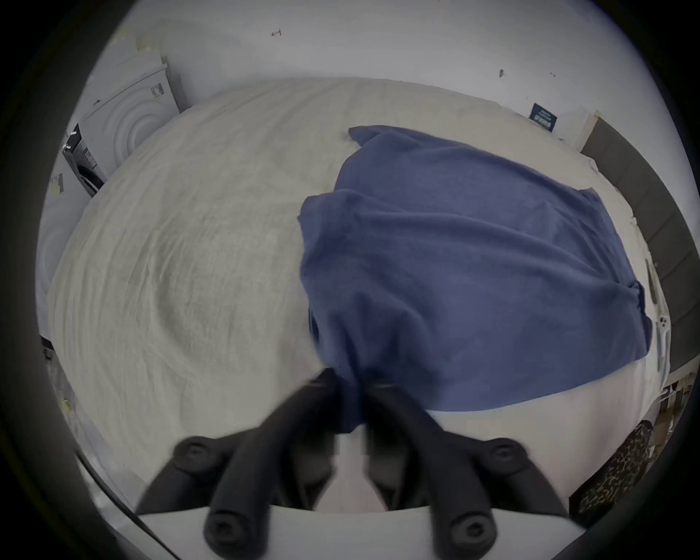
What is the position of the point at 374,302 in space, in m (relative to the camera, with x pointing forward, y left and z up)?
(0.129, -0.015, -0.014)

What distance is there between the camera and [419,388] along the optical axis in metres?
0.115

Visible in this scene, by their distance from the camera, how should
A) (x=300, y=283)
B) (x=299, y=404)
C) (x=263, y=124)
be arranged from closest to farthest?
1. (x=299, y=404)
2. (x=300, y=283)
3. (x=263, y=124)

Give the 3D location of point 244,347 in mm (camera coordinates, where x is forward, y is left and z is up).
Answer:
(119, 69, -44)

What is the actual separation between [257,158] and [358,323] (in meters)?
0.231

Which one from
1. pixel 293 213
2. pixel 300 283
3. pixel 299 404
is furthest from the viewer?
pixel 293 213

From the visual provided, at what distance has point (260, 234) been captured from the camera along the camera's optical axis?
0.521 feet

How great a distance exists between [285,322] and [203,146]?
13.95 inches

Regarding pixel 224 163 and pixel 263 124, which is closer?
pixel 224 163

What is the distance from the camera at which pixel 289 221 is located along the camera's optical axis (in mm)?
164

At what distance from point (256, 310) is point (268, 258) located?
0.041 meters

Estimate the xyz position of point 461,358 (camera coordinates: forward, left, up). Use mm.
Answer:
(118, -73, -52)

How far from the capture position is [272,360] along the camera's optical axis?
0.117m

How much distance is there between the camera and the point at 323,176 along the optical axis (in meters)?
0.190

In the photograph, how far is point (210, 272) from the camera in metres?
0.143

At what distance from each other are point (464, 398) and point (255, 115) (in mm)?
524

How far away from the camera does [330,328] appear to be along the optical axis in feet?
0.387

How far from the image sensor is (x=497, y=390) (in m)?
0.106

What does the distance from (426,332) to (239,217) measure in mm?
182

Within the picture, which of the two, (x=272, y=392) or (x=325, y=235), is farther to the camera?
(x=325, y=235)

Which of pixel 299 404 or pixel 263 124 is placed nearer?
pixel 299 404

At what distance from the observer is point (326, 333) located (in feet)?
0.387

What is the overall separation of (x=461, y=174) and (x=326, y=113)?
0.244 metres
